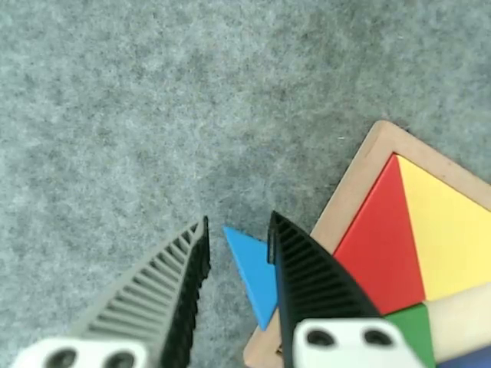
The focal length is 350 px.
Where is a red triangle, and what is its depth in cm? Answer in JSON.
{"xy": [376, 251], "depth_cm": 14.7}
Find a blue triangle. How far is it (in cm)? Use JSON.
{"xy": [249, 252], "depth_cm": 14.4}
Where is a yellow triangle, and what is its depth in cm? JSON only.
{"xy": [450, 225], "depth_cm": 15.1}
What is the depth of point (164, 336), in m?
0.077
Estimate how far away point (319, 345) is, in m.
0.076
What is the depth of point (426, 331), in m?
0.154
